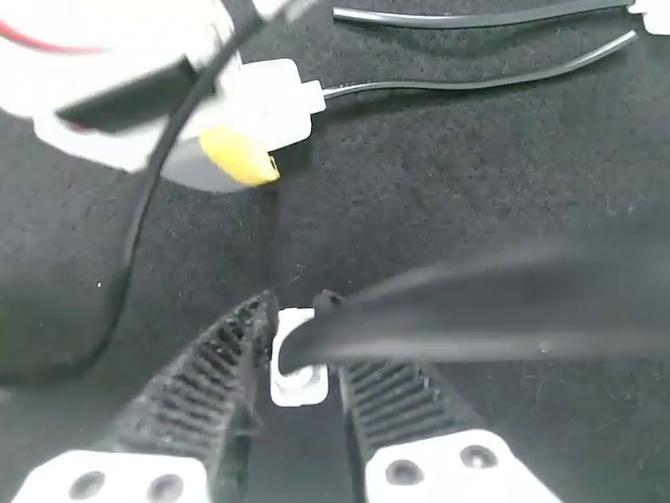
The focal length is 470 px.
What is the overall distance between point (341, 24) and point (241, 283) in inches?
4.65

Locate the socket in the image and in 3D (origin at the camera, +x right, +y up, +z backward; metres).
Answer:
(274, 100), at (-0.021, 0.055, -0.183)

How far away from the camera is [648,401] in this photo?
19.3 centimetres

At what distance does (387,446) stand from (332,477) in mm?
121

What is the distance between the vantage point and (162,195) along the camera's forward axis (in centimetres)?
19.6

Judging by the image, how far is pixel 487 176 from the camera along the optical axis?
200mm

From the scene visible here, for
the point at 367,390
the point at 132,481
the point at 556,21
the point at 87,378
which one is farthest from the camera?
the point at 556,21

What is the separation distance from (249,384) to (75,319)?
0.125m

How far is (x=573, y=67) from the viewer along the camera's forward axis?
0.206m

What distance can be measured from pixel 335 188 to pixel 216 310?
7.0 cm

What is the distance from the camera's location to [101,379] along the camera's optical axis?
0.188 m

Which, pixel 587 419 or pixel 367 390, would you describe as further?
pixel 587 419

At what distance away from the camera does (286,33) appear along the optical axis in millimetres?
204

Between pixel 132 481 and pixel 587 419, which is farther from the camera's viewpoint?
pixel 587 419

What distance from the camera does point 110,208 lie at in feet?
0.639

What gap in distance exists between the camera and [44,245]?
0.192 m

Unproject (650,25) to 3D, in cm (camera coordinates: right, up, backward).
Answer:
(14.1, 9.6, -20.8)

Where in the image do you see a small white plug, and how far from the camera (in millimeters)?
(298, 387), 117 millimeters

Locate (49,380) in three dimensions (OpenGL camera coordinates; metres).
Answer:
(-0.109, -0.054, -0.187)
